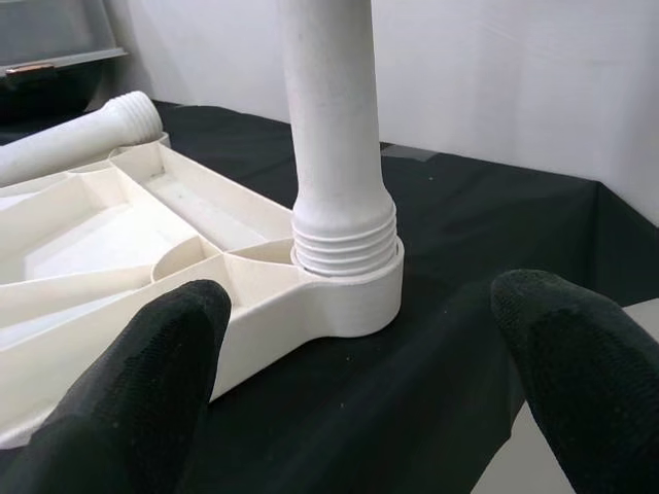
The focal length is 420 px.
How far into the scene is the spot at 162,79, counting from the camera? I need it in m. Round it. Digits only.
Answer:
0.88
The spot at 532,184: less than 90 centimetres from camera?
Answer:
Yes.
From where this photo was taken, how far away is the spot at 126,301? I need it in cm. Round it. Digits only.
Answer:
21
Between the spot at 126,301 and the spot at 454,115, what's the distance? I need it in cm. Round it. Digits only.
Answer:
38
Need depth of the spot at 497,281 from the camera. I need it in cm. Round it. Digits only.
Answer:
10
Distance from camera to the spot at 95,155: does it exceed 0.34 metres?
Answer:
Yes.
